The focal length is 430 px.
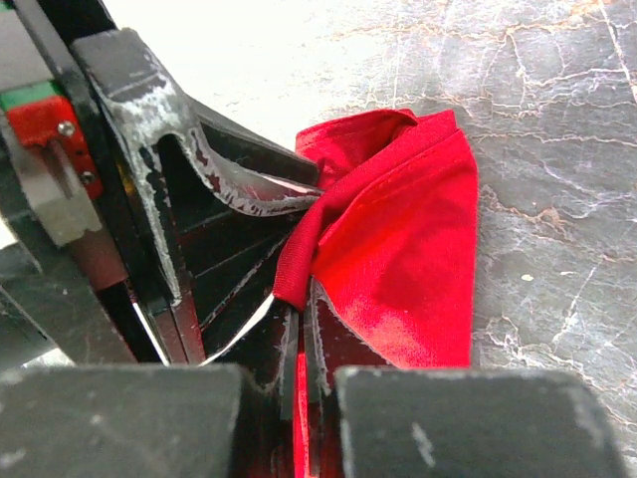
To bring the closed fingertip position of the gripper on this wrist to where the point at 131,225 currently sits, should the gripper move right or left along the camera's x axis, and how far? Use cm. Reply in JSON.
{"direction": "left", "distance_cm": 3.4}

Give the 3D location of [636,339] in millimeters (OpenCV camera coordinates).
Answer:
(100, 31, 136)

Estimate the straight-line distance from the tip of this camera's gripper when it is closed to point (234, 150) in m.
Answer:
0.05

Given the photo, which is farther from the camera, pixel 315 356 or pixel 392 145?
pixel 392 145

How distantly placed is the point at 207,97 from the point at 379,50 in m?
0.12

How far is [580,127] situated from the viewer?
146mm

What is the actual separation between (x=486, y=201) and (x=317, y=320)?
0.306 ft

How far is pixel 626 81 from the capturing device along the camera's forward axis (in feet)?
0.45

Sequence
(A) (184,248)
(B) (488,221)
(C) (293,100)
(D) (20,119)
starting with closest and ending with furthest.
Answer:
(D) (20,119), (A) (184,248), (B) (488,221), (C) (293,100)

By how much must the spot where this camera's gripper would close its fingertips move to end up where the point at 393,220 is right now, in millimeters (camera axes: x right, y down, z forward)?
(34, -24, 15)

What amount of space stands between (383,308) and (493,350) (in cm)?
4.3

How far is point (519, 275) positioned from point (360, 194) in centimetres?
6.5

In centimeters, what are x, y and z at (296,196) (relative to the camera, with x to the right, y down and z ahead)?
(-0.7, -1.3, 13.4)

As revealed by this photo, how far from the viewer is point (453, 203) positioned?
0.16m

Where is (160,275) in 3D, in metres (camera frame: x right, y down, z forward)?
(-0.035, 0.008, 0.095)

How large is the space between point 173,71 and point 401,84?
170 mm

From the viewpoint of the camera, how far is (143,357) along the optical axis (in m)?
0.11

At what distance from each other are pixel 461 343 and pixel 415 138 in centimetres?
7.8

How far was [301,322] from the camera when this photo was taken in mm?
106

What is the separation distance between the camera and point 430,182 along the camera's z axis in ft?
0.53

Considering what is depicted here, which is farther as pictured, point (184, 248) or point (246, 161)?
point (246, 161)

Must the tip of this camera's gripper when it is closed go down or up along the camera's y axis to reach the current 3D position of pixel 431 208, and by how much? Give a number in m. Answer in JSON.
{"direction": "up", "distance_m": 0.029}

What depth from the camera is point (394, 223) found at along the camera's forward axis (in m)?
0.17

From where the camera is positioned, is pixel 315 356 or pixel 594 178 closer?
pixel 315 356

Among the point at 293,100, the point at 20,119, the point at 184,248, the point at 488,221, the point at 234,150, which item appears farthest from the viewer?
the point at 293,100

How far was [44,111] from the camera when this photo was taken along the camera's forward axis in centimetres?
7.0

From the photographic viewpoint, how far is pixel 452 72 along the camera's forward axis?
0.562 feet
